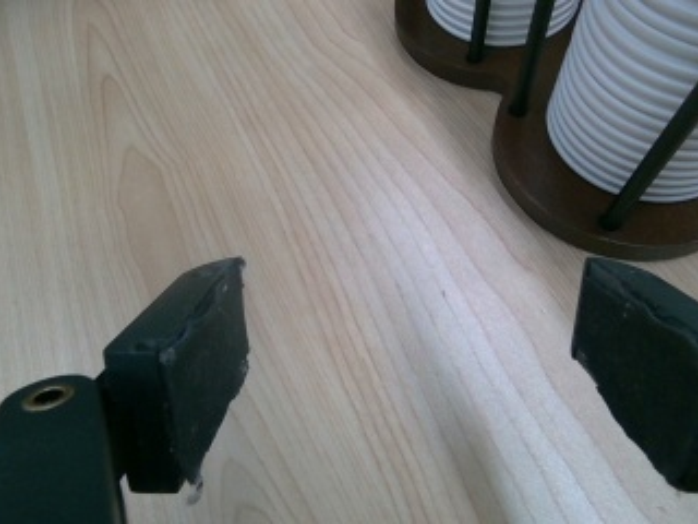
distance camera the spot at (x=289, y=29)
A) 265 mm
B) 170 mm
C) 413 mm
A) 265 mm
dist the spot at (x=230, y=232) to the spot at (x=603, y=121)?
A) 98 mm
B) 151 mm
B) 151 mm
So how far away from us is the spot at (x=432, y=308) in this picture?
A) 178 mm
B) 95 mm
A) 178 mm
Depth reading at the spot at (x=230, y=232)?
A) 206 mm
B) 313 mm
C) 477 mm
A) 206 mm
